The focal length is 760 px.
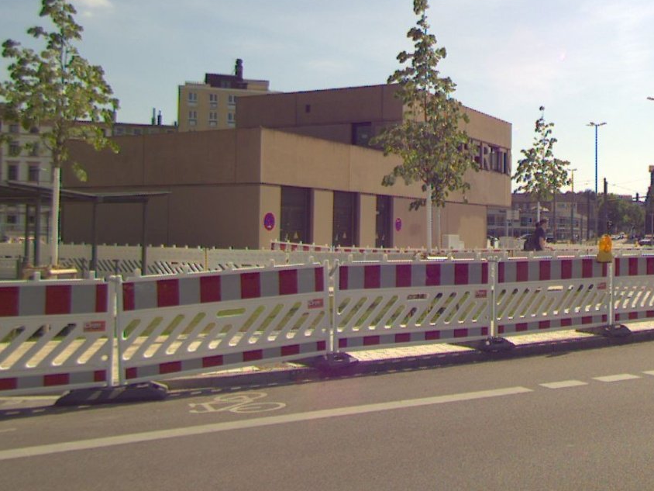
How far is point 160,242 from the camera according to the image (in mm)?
27130

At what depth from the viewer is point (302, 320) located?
12.9 m

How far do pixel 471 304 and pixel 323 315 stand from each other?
2.91 metres

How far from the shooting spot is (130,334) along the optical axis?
11.4 metres

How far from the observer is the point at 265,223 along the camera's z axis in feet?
82.7

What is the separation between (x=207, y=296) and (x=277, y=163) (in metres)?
17.9

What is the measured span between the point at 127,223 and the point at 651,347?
21766 mm

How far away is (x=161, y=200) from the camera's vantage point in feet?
88.5

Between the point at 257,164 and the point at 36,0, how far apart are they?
12.0 meters

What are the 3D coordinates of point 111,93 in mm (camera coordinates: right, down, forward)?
(-3384, -2368, 13004)

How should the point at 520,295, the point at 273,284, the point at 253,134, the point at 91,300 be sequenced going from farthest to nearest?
the point at 253,134 → the point at 520,295 → the point at 273,284 → the point at 91,300

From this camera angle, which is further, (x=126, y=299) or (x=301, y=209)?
(x=301, y=209)

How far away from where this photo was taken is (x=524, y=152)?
1037 inches

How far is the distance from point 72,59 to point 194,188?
13443mm

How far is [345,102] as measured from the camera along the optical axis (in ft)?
110

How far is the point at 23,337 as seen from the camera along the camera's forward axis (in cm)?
1148

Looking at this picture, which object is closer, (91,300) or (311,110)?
(91,300)

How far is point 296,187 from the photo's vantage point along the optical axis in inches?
1066

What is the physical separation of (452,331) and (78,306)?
4131 mm

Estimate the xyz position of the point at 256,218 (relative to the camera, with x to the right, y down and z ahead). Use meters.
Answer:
(-2.13, -0.85, 24.83)

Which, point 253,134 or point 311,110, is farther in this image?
point 311,110

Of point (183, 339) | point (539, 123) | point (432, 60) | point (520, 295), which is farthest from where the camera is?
point (539, 123)

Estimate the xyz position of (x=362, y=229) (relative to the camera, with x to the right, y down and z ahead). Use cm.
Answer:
(141, -59, 2994)
